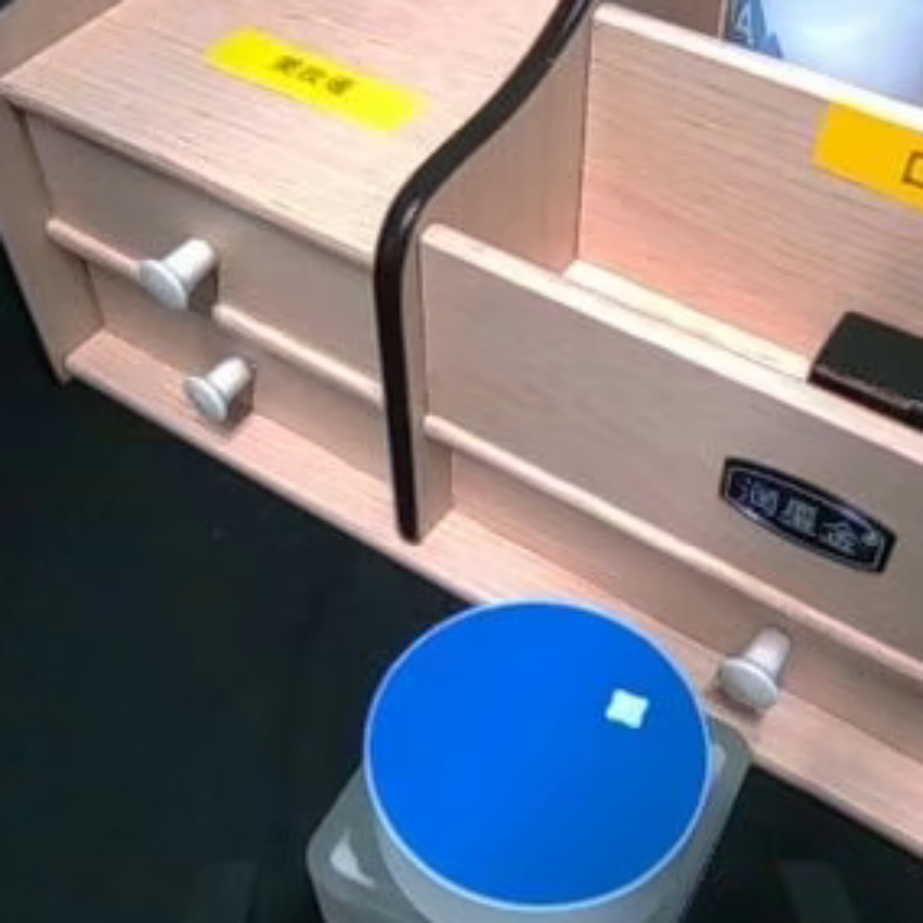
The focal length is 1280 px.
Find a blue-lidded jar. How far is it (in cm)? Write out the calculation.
Pixel: (531, 768)
Opposite edges: (360, 739), (693, 887)
Size in the image = √((693 - 360)² + (887 - 739)²) = 364 px
Actual size ≈ 5.7 cm
Distance from the camera = focal length × actual size / size in the image = 1280 × 5.7 / 364 = 20.0 cm
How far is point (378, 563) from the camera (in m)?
0.287
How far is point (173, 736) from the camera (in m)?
0.261
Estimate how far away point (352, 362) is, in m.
0.263
